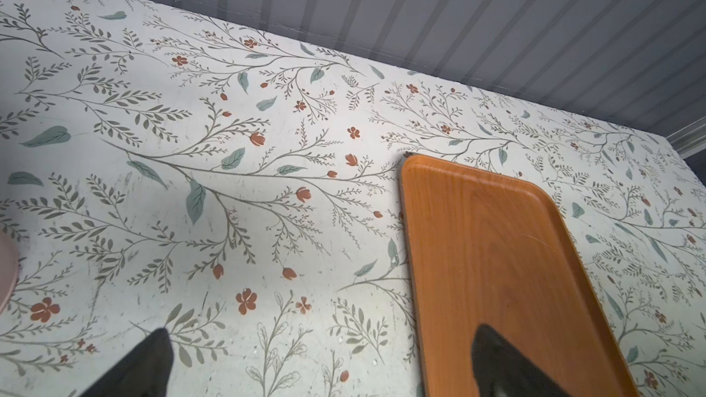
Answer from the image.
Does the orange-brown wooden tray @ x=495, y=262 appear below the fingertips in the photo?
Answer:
Nope.
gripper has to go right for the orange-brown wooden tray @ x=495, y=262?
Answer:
Yep.
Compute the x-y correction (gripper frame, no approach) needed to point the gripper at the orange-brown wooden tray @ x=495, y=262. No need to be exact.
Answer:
Right 18 cm, then down 14 cm.
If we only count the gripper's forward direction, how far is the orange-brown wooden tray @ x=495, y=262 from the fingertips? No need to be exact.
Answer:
18 cm.
